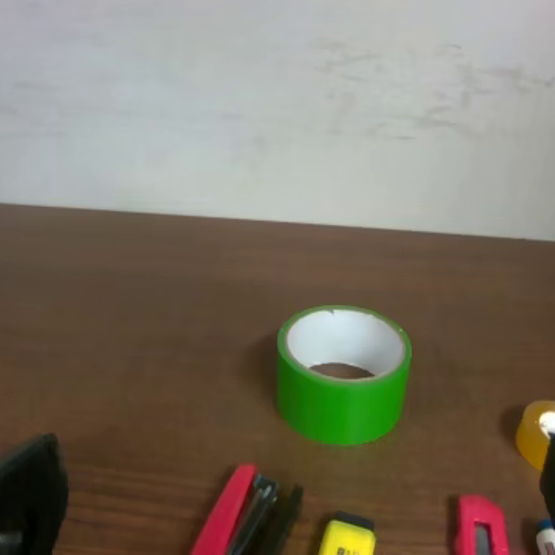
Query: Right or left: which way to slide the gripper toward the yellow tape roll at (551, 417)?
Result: right
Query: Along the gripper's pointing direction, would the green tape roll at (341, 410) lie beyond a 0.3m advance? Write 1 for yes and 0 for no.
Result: 0
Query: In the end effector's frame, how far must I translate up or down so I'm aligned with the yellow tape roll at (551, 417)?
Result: 148mm down
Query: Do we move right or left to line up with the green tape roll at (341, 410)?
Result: right
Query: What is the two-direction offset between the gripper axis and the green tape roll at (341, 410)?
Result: 19mm right / 129mm down
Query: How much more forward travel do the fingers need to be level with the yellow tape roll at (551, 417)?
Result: approx. 187mm
